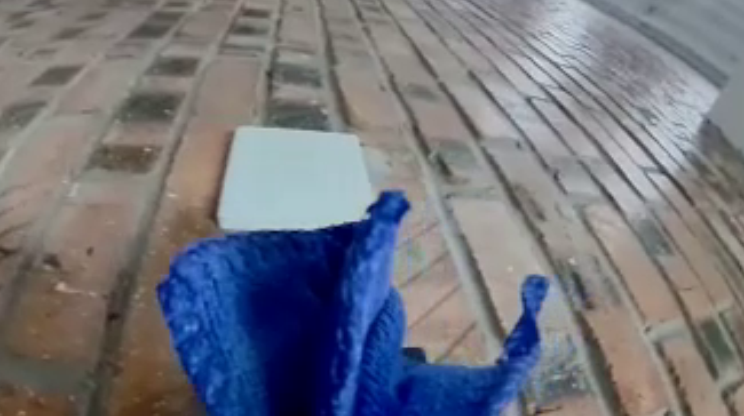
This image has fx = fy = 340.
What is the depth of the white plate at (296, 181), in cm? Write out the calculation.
Real size ≈ 8.9 cm
Edge pixels: (223, 179), (369, 179)
Size in pixels = 369 - 223 = 146 px
Distance = focal length · real size / size in pixels = 340 · 8.9 / 146 = 20.7 cm
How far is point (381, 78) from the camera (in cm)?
34.2
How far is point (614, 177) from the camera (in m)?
0.306
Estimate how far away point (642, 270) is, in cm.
22.1
